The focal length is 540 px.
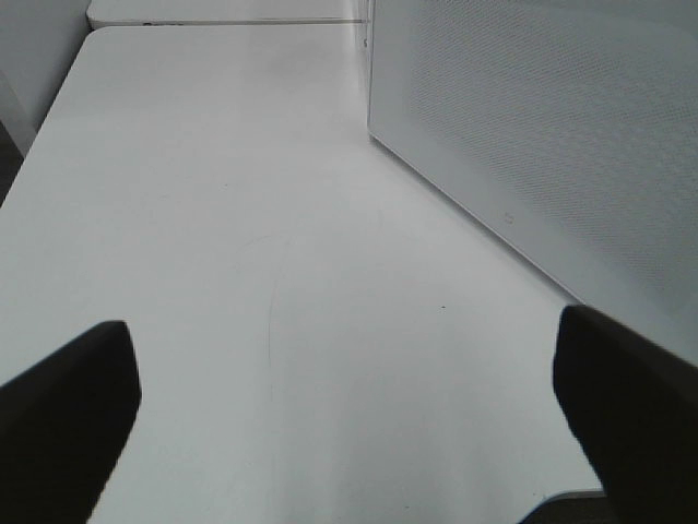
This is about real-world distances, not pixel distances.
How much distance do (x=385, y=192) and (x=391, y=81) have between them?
3.90 inches

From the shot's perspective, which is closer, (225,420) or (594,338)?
(594,338)

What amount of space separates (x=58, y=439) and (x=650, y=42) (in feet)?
0.912

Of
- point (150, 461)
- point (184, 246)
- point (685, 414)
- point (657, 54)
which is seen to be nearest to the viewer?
point (685, 414)

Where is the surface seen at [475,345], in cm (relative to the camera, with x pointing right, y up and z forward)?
(9.3, -6.1, 40.0)

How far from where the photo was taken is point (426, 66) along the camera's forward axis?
0.407 metres

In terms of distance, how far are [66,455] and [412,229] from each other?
393 mm

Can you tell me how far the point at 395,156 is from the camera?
526 millimetres

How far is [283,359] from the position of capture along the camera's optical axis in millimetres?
392

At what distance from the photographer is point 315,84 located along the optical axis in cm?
60.4

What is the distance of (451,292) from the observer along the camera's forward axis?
42.9 cm

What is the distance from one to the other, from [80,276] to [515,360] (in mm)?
344

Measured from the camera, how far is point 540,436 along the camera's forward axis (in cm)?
36.0

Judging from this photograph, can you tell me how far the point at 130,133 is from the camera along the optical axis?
0.550 m

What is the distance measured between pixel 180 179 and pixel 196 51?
8.87 inches

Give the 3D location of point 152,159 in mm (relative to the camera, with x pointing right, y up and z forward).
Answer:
(-192, 100, 525)

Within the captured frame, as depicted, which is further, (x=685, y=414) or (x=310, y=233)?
(x=310, y=233)

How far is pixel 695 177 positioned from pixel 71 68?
64.0cm

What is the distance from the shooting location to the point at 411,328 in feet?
1.341

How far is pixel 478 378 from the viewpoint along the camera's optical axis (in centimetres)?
38.4

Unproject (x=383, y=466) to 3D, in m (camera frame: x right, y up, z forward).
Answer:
(0.022, -0.128, 0.347)

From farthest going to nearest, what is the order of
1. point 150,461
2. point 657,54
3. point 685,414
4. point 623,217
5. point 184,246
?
point 184,246, point 150,461, point 623,217, point 657,54, point 685,414

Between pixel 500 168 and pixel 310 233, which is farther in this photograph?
pixel 310 233
